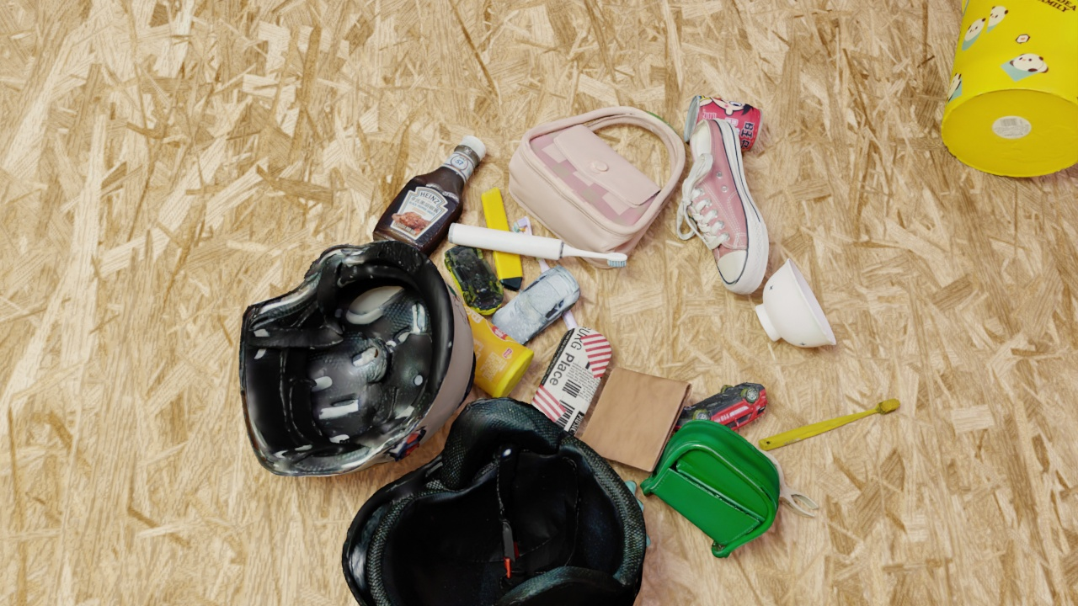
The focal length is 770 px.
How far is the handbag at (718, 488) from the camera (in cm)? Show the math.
Opposite edges: (669, 440), (769, 528)
True size across the line of sight ≈ 14.5 cm
Size in the image = √((769 - 669)² + (528 - 440)²) = 133 px
Distance = focal length · true size / size in the image = 770 · 14.5 / 133 = 83.9 cm
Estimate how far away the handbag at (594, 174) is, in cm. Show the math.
Opposite edges: (508, 168), (684, 168)
True size across the line of sight ≈ 23.1 cm
Size in the image = 684 - 508 = 176 px
Distance = focal length · true size / size in the image = 770 · 23.1 / 176 = 101.1 cm
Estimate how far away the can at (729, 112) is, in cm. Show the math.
Opposite edges: (686, 116), (760, 127)
True size across the line of sight ≈ 10.4 cm
Size in the image = √((760 - 686)² + (127 - 116)²) = 75 px
Distance = focal length · true size / size in the image = 770 · 10.4 / 75 = 106.8 cm
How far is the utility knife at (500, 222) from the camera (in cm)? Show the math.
Opposite edges: (491, 188), (515, 291)
True size across the line of sight ≈ 13.5 cm
Size in the image = √((515 - 491)² + (291 - 188)²) = 106 px
Distance = focal length · true size / size in the image = 770 · 13.5 / 106 = 98.1 cm
